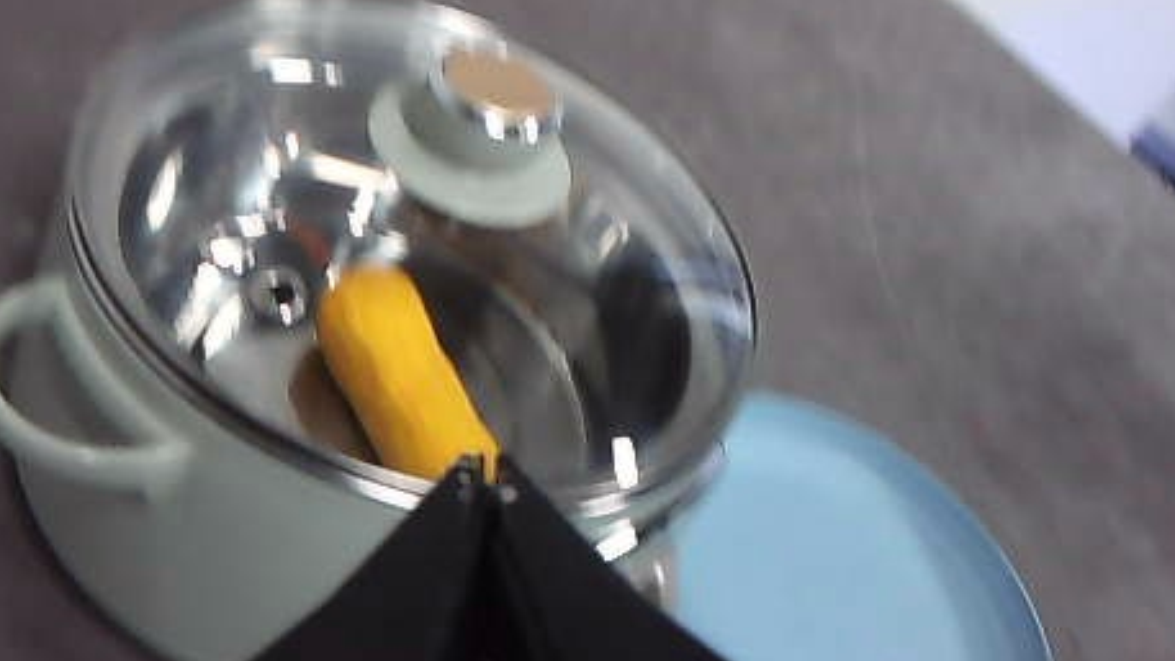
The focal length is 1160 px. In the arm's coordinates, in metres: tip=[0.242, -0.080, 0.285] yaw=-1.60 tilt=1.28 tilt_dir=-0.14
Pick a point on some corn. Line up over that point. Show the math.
Corn: pixel (397, 371)
Spot straight below the gripper: below the image
Offset right in the image ≈ 0.031 m
Offset up in the image ≈ 0.212 m
Image right, in the arm's axes = (cos(yaw), sin(yaw)) = (cos(-1.60), sin(-1.60)) = (-0.029, -1.000)
Image up, in the arm's axes = (-sin(yaw), cos(yaw)) = (1.000, -0.029)
Move = offset right · image right + offset up · image up = 0.031 · (-0.029, -1.000) + 0.212 · (1.000, -0.029) = (0.211, -0.037) m
Target = tip + move = (0.242, -0.080) + (0.211, -0.037) = (0.453, -0.117) m
Length of the move = √(0.211² + (-0.037)²) = 0.214 m
Already lined up (within 0.02 m)? 0.214 ≥ 0.02, so no
